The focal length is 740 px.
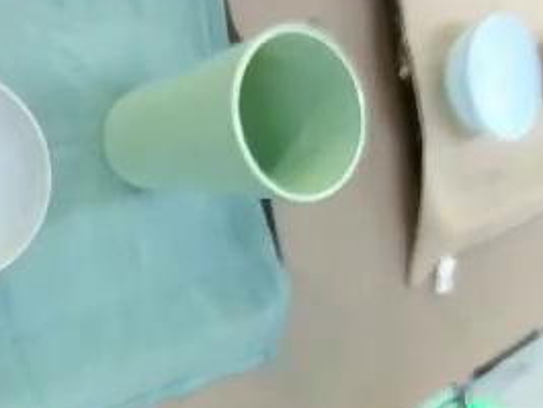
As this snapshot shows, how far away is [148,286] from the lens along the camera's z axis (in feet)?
1.660

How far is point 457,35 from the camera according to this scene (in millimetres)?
693

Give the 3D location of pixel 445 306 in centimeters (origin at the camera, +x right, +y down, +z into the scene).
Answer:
(19.3, 10.9, 79.7)

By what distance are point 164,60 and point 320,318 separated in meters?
0.288

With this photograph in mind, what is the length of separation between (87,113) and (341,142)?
173mm

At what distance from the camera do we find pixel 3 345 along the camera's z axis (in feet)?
1.415

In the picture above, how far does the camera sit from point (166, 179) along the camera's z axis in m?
0.433

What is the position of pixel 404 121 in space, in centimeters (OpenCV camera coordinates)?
(13.2, -8.2, 72.5)

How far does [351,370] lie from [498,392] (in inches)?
16.12

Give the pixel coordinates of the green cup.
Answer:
(242, 117)

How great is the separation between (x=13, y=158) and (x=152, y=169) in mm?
81

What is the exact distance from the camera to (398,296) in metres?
0.749

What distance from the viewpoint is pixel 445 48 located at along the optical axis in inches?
27.09

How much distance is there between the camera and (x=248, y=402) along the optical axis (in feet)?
2.020

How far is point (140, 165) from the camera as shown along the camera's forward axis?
440mm
